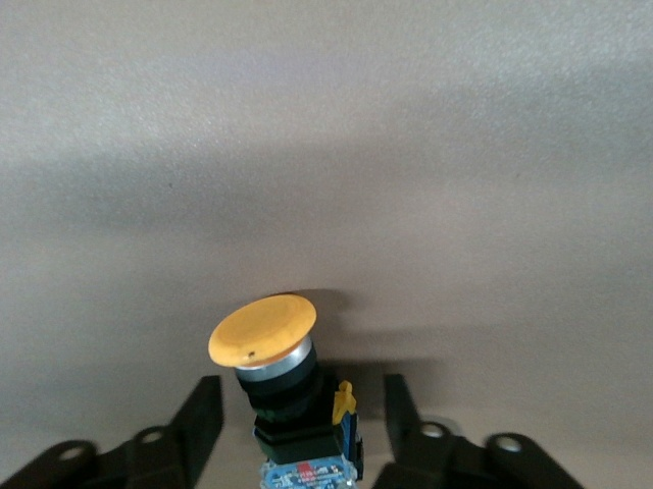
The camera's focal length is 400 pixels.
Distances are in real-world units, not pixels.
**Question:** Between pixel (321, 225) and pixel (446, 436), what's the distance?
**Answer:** about 8 centimeters

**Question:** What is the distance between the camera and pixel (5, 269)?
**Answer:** about 16 centimeters

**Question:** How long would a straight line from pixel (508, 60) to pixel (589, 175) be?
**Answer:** about 5 centimeters

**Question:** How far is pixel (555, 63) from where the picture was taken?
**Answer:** about 12 centimeters

